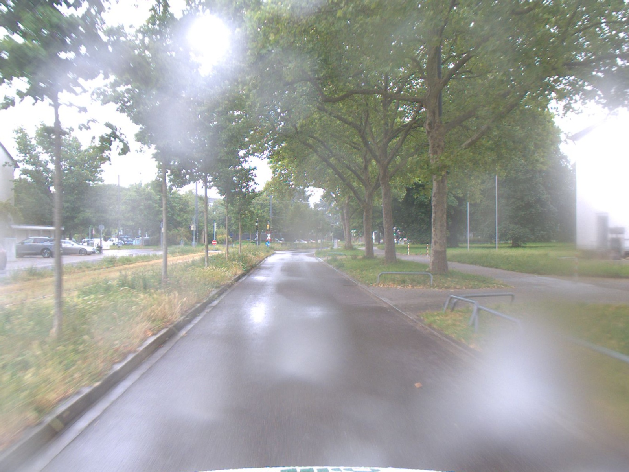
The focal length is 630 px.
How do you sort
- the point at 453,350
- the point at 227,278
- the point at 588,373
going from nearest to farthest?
1. the point at 588,373
2. the point at 453,350
3. the point at 227,278

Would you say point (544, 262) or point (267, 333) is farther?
point (544, 262)

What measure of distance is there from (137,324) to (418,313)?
6.17 m

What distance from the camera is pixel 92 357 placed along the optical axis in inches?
283

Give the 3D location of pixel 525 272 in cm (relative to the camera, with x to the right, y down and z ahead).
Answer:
(848, 139, 2573)

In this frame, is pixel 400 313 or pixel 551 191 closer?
pixel 400 313

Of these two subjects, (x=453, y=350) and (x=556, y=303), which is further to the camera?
(x=556, y=303)

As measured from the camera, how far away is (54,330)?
7394 mm

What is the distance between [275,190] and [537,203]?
26609 mm

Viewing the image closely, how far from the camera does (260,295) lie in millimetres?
16732

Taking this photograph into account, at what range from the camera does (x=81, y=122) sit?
8249 millimetres

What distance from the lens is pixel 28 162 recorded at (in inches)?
2532

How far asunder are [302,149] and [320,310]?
92.5 feet

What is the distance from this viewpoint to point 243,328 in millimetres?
10786

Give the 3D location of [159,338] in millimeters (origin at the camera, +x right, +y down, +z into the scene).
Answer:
(-2190, 1376, 8904)

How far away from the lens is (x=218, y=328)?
1061 cm

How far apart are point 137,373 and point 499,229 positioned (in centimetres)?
5672

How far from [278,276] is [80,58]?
1714 cm

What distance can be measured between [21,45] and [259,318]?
688 cm

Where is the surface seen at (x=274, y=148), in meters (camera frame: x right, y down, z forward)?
(-2.41, -4.96, 37.67)

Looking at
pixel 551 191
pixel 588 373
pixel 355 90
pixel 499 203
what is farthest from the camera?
pixel 551 191

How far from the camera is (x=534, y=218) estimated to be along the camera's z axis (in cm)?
6216

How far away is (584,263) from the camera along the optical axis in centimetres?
2523
